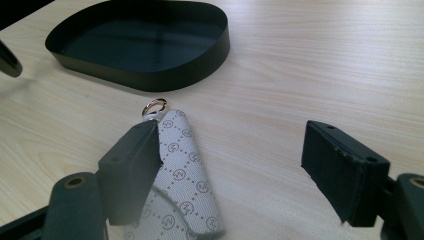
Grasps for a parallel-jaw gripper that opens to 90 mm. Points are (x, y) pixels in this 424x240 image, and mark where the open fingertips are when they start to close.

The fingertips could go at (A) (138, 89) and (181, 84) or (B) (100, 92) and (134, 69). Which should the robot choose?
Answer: B

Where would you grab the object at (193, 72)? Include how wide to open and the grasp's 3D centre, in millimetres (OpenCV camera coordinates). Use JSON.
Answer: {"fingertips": [[116, 99], [132, 67]], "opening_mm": 55, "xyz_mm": [-104, -45, 260]}

